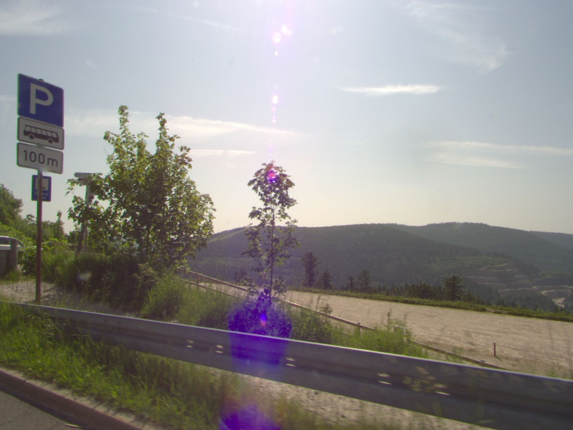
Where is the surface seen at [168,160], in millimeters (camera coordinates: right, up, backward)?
(-3145, 1379, -9339)

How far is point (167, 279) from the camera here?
705 cm

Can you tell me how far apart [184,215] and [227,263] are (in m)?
3.60

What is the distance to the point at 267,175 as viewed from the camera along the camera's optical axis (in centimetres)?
825

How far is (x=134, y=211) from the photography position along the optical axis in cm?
856

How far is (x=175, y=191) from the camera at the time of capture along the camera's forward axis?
30.5 ft

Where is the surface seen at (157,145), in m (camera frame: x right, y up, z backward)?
(-3.65, 1.87, -9.88)

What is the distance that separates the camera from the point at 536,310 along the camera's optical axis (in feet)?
133

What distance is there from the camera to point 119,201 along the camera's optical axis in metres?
8.06

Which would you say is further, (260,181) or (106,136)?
(106,136)

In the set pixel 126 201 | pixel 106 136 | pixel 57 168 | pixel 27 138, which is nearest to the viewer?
pixel 27 138

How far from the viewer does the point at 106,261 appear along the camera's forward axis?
872cm

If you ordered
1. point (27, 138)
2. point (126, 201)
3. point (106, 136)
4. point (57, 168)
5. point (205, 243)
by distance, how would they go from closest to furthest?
point (27, 138) → point (57, 168) → point (126, 201) → point (106, 136) → point (205, 243)

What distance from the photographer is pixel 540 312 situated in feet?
132

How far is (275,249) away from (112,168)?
5.24m

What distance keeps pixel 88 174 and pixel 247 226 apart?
4752 millimetres

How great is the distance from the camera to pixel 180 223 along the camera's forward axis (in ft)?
30.7

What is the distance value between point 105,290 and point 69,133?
364 cm

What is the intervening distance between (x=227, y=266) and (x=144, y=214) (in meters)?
3.77

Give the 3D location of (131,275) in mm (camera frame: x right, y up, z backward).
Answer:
(-3389, -1280, -7563)

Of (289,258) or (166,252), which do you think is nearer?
(289,258)

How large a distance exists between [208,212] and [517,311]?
140ft

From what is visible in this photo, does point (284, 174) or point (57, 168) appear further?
point (284, 174)
